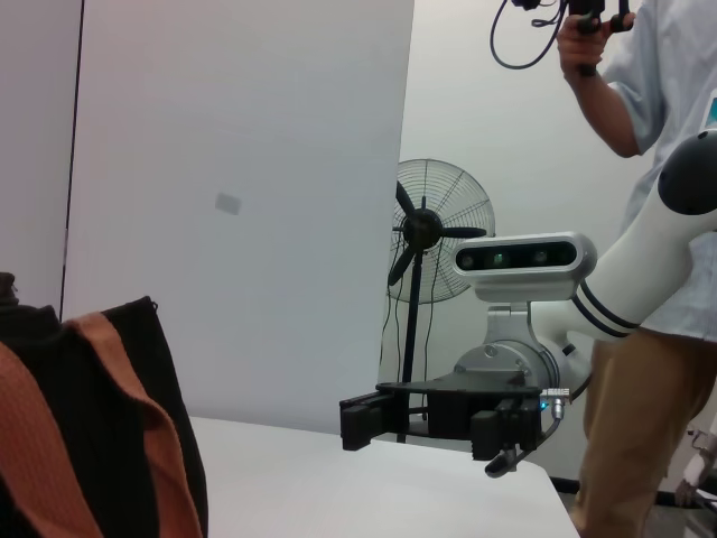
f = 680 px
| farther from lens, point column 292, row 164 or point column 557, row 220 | point column 557, row 220 |
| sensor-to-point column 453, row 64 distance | 2014 millimetres |
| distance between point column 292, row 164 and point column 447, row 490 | 398 millimetres |
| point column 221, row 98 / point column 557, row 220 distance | 1458 millimetres |
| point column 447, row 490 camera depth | 675 millimetres |
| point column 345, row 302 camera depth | 812 millimetres |
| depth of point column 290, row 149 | 796 millimetres |
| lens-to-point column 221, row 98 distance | 796 millimetres |
